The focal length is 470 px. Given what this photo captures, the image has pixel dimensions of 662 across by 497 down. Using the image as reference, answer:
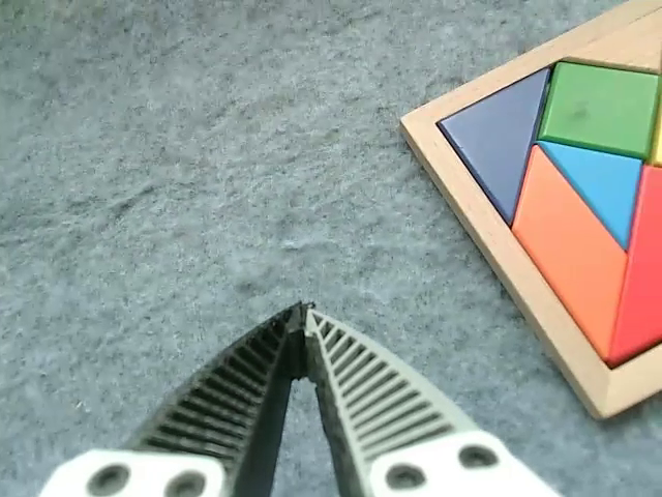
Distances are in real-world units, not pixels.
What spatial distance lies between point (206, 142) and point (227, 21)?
2.64 inches

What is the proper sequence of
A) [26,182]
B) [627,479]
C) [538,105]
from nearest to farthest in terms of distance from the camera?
[627,479] → [538,105] → [26,182]

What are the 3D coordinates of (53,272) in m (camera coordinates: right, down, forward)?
(-0.113, 0.010, 0.192)

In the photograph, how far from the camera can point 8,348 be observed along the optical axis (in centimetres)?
18.3

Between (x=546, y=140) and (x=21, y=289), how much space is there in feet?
0.692

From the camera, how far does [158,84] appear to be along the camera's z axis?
21.7cm

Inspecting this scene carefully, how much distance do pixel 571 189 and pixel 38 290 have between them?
20.5 centimetres

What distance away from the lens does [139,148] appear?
0.206 metres

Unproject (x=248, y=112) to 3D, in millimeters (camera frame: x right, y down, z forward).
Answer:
(-35, -59, 203)

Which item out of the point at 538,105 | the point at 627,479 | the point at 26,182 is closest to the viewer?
the point at 627,479

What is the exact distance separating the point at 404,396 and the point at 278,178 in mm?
118

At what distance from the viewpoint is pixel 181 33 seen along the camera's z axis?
227mm

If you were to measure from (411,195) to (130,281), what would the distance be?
0.114 metres

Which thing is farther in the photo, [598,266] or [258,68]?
[258,68]

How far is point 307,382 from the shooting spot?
158 millimetres

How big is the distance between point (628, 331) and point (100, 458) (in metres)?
0.140

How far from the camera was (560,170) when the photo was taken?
0.521ft

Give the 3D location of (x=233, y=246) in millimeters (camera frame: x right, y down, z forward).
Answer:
(-38, -1, 181)

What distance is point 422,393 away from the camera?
9.2 centimetres

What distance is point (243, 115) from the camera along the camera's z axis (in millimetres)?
203

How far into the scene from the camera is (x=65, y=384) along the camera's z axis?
0.173 metres

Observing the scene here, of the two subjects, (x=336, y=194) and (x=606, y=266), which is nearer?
(x=606, y=266)

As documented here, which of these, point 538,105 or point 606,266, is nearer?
point 606,266
